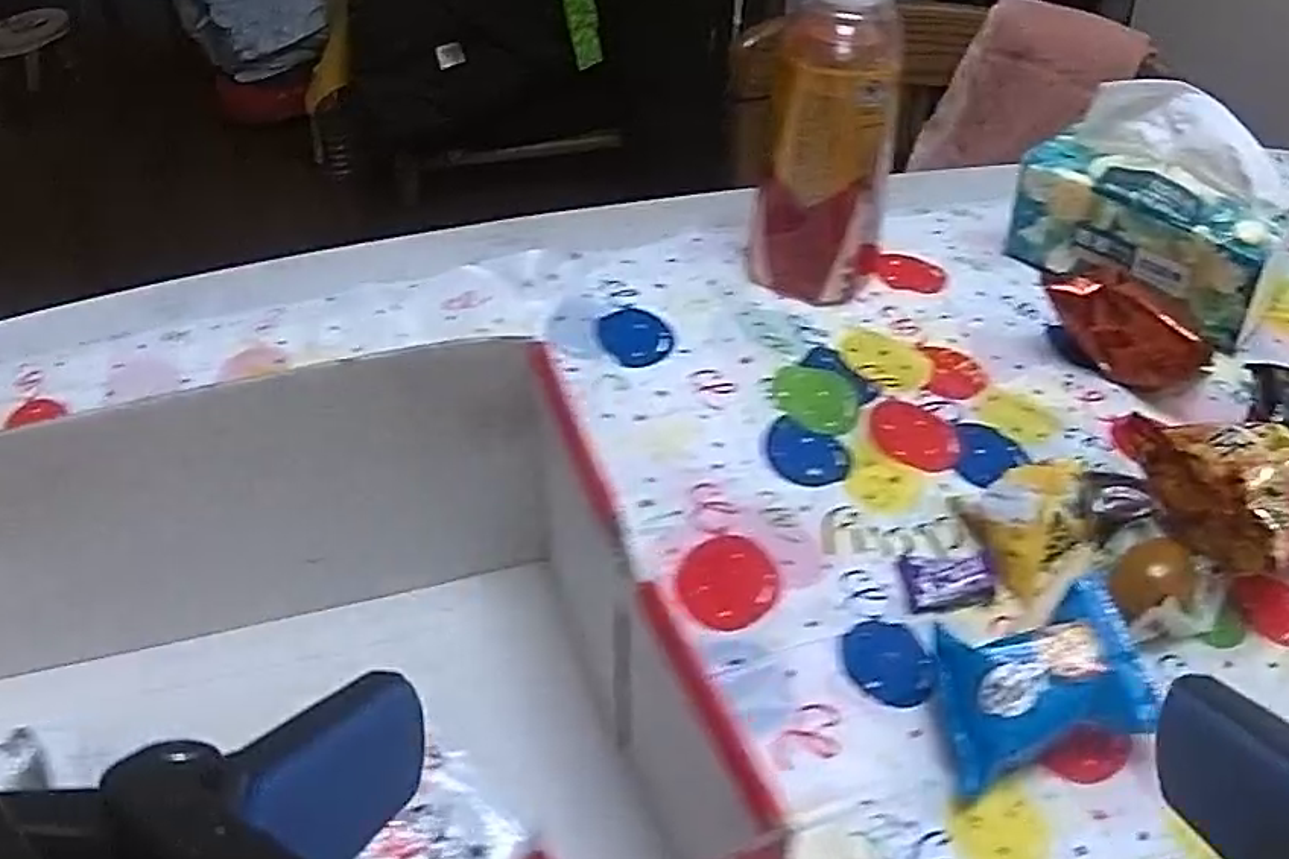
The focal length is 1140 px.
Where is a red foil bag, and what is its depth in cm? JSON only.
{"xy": [1122, 329], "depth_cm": 57.3}
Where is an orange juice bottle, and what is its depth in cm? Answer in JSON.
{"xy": [829, 126], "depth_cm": 55.8}
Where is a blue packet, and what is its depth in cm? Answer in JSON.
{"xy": [1037, 675], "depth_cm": 38.2}
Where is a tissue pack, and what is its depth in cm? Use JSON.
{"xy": [1139, 212], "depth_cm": 61.6}
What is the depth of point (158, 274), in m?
1.838
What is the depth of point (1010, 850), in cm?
36.2
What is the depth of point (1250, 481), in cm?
44.6
